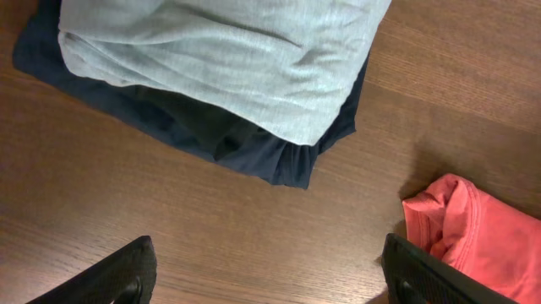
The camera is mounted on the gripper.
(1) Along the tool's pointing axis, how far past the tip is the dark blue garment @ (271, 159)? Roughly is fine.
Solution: 152mm
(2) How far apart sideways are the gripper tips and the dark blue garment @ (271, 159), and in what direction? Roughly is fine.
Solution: 1mm right
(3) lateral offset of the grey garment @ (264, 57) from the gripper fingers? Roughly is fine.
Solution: 4mm left
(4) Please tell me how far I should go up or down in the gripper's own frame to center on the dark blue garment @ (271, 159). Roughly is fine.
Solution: 43mm down
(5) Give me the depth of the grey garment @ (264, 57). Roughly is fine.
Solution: 184mm
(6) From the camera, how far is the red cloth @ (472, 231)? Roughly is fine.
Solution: 258mm
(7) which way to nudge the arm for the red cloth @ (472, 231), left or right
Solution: Right
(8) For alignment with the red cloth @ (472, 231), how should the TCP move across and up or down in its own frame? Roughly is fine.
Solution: 191mm right and 109mm down
